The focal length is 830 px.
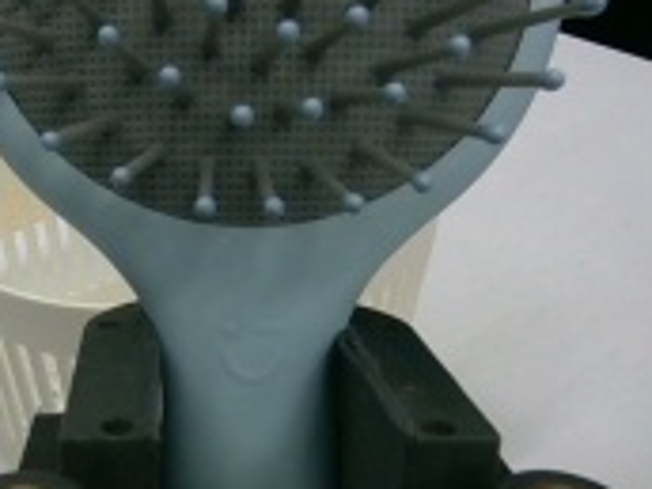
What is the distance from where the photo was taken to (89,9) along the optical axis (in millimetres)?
81

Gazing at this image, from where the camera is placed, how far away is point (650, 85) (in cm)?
55.7

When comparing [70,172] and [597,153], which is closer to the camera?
[70,172]

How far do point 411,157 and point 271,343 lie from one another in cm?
2.4

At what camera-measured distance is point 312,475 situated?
3.61 inches

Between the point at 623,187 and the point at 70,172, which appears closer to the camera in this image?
the point at 70,172

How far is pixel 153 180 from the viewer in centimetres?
8.6

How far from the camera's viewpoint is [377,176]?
0.089m

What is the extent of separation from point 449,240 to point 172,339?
334 mm

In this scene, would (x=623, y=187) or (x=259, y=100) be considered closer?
(x=259, y=100)

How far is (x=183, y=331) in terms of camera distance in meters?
0.088

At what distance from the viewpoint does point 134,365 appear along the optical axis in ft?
0.277

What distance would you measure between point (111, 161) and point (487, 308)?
0.302 metres

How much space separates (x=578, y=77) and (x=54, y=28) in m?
0.521

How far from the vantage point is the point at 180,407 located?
0.089 m

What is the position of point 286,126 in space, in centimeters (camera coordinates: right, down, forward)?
(-0.4, -1.2, 8.7)

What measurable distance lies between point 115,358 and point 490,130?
1.76 inches

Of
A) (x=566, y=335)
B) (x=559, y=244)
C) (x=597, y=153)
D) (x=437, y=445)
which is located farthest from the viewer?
(x=597, y=153)

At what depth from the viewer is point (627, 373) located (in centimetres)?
34.4

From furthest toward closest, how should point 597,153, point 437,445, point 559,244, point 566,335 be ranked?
point 597,153 > point 559,244 > point 566,335 > point 437,445

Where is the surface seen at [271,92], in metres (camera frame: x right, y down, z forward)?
(-0.006, -0.015, 0.086)

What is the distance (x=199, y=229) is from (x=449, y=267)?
0.315 m

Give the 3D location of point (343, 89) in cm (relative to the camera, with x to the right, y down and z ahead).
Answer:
(0.1, -1.6, 8.7)
